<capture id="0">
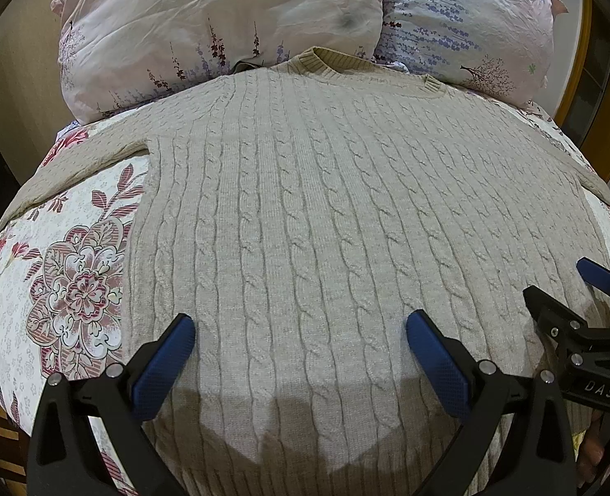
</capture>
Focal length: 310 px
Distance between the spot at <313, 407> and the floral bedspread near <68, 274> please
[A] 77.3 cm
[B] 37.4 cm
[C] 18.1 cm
[C]
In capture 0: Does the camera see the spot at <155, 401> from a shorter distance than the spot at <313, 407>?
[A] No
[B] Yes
[B]
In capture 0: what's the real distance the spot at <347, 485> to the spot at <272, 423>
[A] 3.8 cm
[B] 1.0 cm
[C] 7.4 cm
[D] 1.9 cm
[A]
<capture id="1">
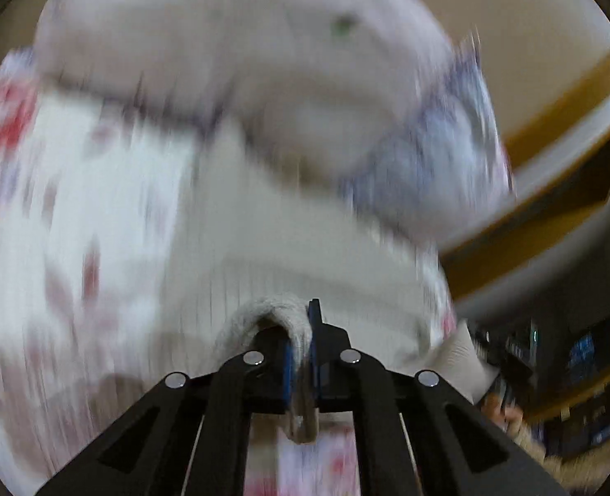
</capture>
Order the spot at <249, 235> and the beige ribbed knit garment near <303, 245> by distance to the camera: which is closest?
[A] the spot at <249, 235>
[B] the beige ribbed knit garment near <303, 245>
[A]
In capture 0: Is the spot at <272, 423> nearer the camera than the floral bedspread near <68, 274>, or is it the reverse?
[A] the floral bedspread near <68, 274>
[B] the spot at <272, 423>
[B]
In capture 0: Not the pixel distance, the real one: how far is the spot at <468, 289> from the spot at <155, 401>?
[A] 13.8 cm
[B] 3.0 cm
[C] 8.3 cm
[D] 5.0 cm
[A]
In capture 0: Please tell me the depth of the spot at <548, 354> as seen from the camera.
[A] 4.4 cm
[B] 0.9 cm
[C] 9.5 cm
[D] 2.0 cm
[C]
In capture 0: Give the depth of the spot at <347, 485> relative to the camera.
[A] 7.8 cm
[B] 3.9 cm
[A]
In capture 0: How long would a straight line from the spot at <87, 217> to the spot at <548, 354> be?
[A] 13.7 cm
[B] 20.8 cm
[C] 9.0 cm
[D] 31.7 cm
[D]
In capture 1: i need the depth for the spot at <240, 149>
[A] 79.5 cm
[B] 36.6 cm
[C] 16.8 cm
[B]
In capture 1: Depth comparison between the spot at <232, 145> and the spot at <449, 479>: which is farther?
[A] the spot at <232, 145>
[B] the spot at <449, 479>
[A]
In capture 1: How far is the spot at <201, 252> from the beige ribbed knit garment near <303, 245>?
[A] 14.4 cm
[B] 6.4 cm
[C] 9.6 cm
[A]
